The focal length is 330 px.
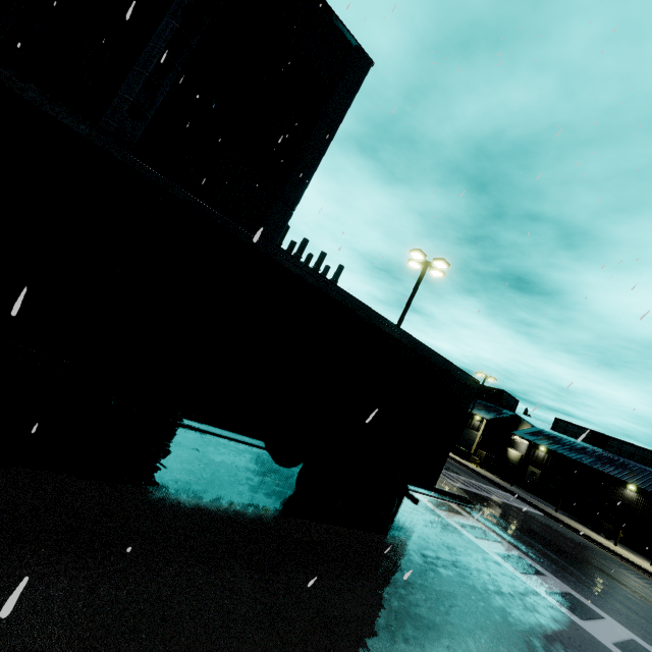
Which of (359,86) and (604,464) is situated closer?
(359,86)

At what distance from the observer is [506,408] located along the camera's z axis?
4394 centimetres

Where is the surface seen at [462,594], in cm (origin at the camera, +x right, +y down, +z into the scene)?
(254, 502, 609)

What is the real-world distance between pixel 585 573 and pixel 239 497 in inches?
590

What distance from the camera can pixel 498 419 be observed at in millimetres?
44125

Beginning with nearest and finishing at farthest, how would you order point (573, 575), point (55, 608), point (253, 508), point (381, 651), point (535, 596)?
point (55, 608) < point (381, 651) < point (253, 508) < point (535, 596) < point (573, 575)

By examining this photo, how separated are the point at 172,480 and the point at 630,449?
178 feet

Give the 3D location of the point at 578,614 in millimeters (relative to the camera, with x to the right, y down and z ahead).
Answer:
(6145, 7039, 7945)

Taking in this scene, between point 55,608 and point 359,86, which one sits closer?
point 55,608

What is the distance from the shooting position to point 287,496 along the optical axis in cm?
656

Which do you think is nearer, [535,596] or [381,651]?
[381,651]

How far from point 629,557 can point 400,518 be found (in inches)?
982

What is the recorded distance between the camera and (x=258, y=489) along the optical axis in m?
6.24

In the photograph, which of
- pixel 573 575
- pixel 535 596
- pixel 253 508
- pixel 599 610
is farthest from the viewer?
pixel 573 575

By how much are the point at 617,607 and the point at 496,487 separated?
18.6 meters

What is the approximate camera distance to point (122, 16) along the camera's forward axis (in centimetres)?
977

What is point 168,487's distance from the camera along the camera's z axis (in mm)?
4906

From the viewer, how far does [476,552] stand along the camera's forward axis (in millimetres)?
8773

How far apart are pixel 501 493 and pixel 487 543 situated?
18011mm

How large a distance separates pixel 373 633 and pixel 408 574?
246 centimetres

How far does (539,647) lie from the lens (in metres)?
5.58

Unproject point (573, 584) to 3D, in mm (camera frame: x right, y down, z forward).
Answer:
(7809, 8163, 10305)

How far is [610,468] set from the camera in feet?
115
